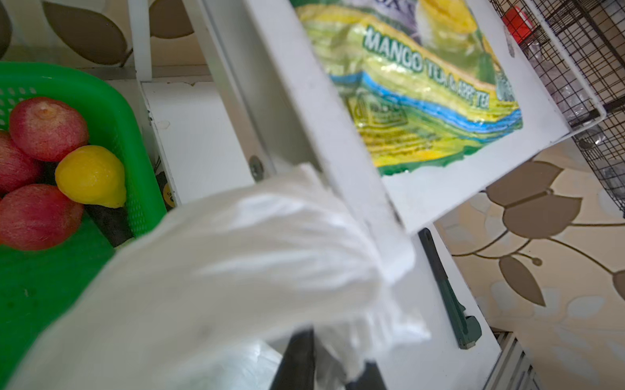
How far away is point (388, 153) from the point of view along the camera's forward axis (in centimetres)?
7.4

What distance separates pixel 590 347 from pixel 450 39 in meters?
0.71

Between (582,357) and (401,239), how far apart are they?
748 mm

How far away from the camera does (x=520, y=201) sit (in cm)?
51.2

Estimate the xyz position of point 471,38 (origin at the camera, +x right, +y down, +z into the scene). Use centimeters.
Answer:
(6.4, -5.9, 10.1)

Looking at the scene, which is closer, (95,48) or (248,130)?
(248,130)

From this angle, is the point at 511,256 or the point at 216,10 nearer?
the point at 216,10

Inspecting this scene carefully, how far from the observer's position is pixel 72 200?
285 mm

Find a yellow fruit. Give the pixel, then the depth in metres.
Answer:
(90, 177), 0.269 metres

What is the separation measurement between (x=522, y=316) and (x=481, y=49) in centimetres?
68.8

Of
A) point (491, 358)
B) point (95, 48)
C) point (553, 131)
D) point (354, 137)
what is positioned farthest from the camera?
point (491, 358)

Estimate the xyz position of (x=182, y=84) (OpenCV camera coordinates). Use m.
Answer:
(-0.123, -0.099, 0.260)

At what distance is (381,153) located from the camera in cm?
7.2

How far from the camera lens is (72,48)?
0.37 meters

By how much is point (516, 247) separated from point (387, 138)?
63.7 cm

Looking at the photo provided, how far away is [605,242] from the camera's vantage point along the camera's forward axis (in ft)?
1.40

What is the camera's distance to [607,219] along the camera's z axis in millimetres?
417

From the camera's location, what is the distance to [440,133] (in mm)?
86
